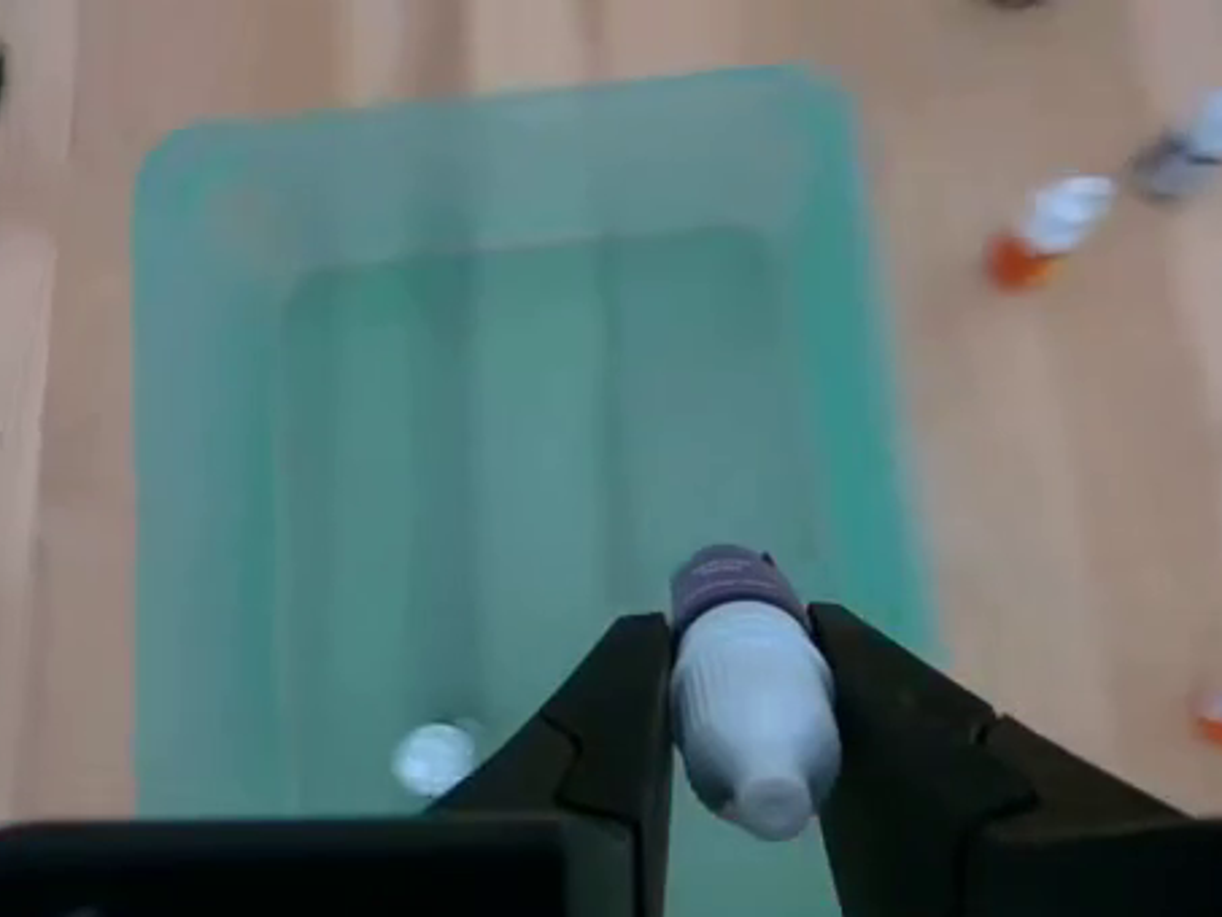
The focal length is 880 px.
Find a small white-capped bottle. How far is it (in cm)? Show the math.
Position in the image: (1069, 203)
Edges: (996, 281), (1100, 176)
Size in pixels = sqrt((1100 - 996)**2 + (281 - 176)**2) = 148 px
Physical size ~ 4.5 cm
Depth = focal length * physical size / size in pixels = 880 * 4.5 / 148 = 26.8 cm
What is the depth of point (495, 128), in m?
0.231
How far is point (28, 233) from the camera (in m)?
0.290
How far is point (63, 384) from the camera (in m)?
0.280
